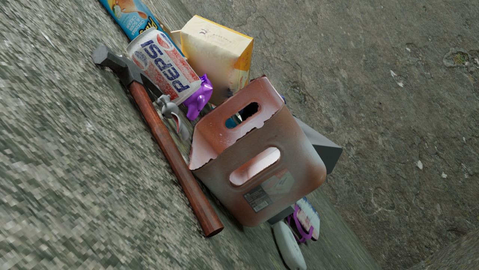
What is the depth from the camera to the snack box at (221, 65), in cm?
77.9
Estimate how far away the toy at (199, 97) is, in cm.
71.8
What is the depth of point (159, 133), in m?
0.471
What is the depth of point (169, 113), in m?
0.574
